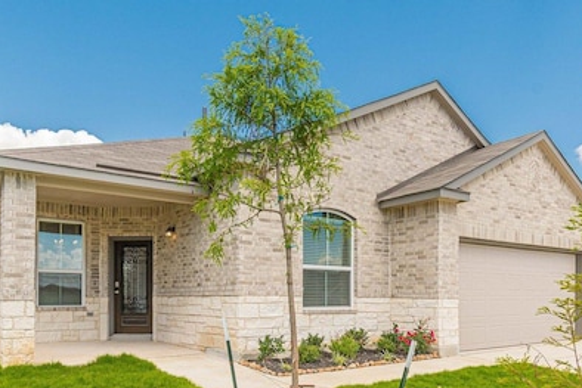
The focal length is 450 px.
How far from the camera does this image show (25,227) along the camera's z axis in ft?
25.6

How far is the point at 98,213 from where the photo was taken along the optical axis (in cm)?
1119

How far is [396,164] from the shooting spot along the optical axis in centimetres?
1065

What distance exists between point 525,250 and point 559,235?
118cm

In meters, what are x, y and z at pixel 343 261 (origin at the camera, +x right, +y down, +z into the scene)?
(1.16, 1.49, 9.59)

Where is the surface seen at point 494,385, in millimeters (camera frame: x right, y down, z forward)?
(3086, 2912, 6283)

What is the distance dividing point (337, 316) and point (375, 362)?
1.41 metres

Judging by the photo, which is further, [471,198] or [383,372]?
[471,198]

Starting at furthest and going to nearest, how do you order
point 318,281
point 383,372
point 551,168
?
1. point 551,168
2. point 318,281
3. point 383,372

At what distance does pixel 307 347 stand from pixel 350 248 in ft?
8.18

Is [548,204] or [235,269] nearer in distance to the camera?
[235,269]

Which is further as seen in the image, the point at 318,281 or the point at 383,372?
the point at 318,281

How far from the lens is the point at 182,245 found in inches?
396

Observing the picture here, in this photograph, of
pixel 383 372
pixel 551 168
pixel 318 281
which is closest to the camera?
pixel 383 372

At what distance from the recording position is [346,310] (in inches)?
367

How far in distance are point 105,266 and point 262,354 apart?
16.4 ft

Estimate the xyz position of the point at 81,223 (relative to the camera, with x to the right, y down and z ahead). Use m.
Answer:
(-4.78, 0.73, 11.04)

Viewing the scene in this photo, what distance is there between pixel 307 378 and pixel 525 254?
6.69m

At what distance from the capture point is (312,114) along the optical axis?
3769mm

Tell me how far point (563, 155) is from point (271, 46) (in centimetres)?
993

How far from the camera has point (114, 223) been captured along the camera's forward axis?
36.8 ft

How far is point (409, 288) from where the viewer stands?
9.45 m

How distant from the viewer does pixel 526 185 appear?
1044cm
